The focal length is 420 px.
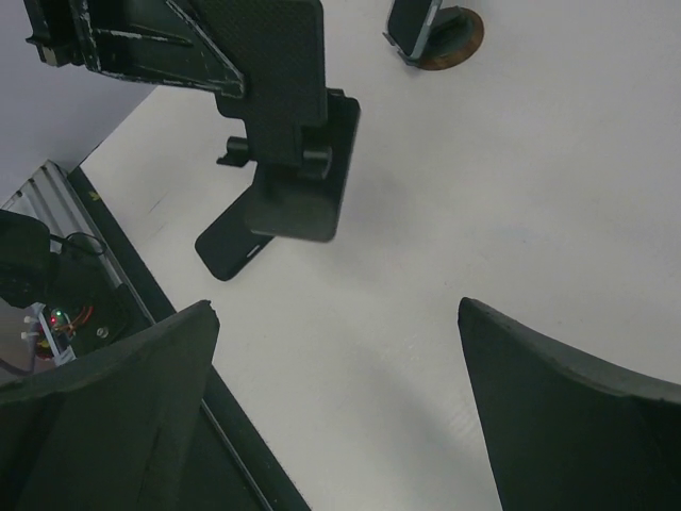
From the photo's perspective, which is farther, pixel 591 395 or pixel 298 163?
pixel 298 163

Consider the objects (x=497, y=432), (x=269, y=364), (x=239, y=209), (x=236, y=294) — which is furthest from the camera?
(x=239, y=209)

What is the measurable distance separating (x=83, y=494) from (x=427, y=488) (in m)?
0.31

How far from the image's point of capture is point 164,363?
106mm

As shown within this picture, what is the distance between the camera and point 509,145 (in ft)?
1.36

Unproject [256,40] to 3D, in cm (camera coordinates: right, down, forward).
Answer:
(-4.5, -11.6, 21.7)

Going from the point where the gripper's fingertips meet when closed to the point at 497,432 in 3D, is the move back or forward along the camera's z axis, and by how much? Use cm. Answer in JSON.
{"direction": "back", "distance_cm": 3.5}

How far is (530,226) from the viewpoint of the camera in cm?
37.7

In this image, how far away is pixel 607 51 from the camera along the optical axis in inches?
16.32

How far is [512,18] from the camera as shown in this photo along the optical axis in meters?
0.47

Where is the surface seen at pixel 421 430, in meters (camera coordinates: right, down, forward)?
(0.067, 0.142, 0.346)

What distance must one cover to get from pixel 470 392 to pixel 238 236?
11.76 inches

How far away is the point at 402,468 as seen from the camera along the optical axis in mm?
341

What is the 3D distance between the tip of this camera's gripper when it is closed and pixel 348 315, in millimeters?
262

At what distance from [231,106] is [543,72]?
0.35 metres

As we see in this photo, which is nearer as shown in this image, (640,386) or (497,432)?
(640,386)

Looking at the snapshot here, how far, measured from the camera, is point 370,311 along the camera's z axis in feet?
1.32

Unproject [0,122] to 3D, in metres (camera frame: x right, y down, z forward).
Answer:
(-0.531, -0.215, 0.640)

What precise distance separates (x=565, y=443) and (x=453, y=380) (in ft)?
0.93

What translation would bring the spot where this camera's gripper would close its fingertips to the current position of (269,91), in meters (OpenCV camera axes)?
(-0.039, -0.113, 0.084)

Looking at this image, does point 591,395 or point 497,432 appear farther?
point 497,432

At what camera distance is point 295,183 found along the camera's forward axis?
29.4 centimetres

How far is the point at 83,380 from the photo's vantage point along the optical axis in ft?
0.26

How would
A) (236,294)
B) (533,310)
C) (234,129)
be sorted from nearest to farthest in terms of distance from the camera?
(533,310), (236,294), (234,129)

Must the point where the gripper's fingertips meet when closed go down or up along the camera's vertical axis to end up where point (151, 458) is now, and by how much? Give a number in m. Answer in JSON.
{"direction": "down", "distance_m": 0.030}

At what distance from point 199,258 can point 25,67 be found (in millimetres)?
432

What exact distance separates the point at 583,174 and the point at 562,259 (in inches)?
3.41
